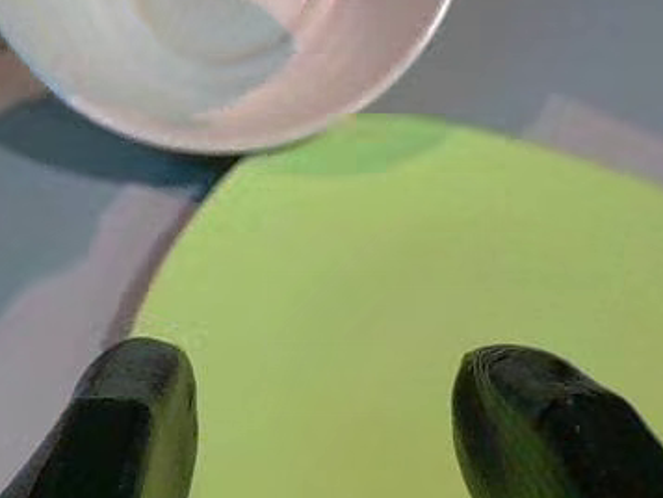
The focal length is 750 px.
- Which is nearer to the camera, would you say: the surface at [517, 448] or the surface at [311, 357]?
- The surface at [517, 448], I think.
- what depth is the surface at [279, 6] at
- 27.8 cm, roughly.
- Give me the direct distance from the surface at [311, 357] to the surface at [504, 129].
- About 13.1 cm, straight-line.
